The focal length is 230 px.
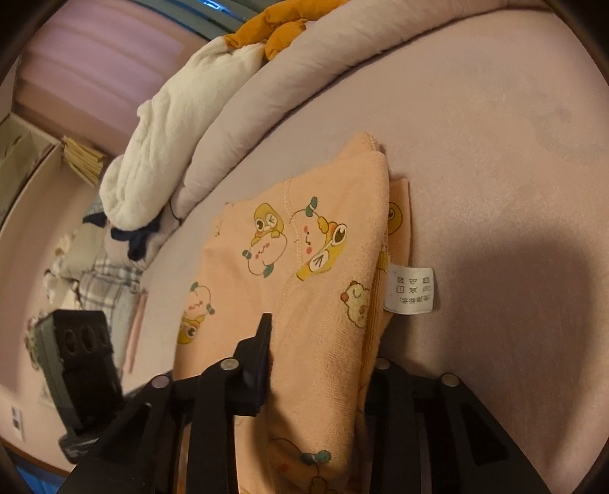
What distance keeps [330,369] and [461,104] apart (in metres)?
0.164

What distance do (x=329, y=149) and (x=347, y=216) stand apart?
0.100 m

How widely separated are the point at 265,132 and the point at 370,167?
0.251m

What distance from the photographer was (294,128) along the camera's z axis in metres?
0.248

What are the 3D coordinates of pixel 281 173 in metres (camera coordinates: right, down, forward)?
(-0.022, -0.088, 0.222)

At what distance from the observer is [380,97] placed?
0.156 metres

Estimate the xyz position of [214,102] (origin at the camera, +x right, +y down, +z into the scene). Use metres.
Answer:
(-0.165, -0.295, 0.340)

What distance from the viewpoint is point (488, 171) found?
7.9 cm

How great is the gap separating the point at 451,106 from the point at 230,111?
316 millimetres

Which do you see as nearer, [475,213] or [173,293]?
[475,213]

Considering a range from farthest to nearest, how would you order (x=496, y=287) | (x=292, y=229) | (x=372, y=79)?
(x=372, y=79) > (x=292, y=229) > (x=496, y=287)

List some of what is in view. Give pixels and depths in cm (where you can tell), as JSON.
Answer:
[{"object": "orange plush toy", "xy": [281, 27]}, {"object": "white blanket", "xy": [171, 133], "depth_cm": 33.8}, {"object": "white care label", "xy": [411, 288], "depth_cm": 8.9}]

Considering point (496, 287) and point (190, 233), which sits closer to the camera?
point (496, 287)

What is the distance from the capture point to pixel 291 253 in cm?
13.8

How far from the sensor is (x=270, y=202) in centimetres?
16.0

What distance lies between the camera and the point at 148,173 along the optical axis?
0.366m

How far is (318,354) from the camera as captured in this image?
71 mm

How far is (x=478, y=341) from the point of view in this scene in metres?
0.065
